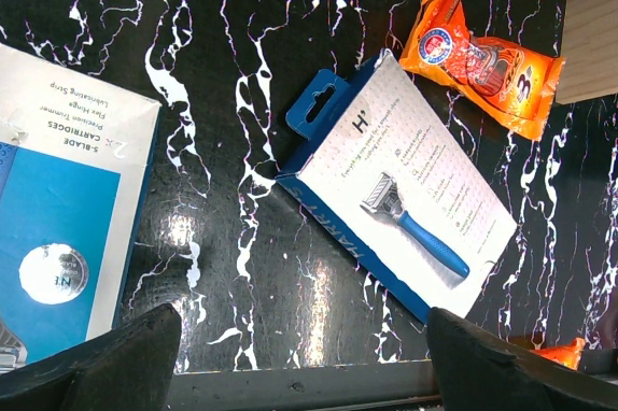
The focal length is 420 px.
[request] In order to align with the blue-and-white box at (376, 131), should the arm translate left or right?
[reply] right
[request] Please estimate the fingertips' distance from the razor at (382, 203).
[reply] 15.8 centimeters
[request] Forward distance along the gripper's axis, fingertips to the blue-and-white box at (376, 131)?
[reply] 16.5 centimeters
